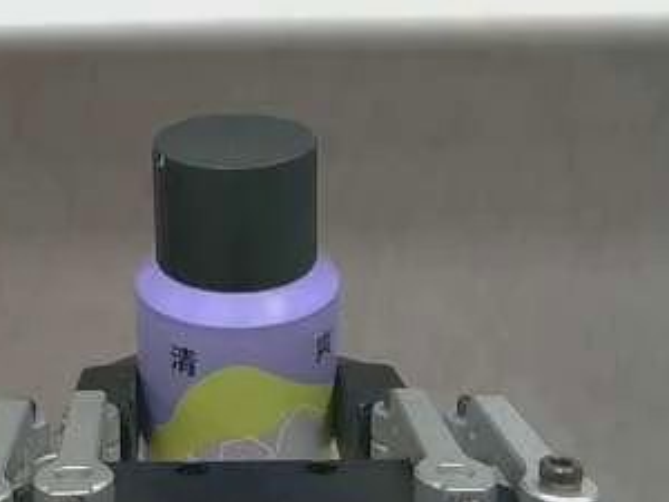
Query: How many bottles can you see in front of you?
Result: Just one
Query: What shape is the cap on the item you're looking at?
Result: It is a cylinder with a flat, round top.
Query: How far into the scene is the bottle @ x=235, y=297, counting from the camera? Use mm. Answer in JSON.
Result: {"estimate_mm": 180}
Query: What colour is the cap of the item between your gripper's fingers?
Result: Dark grey, nearly black
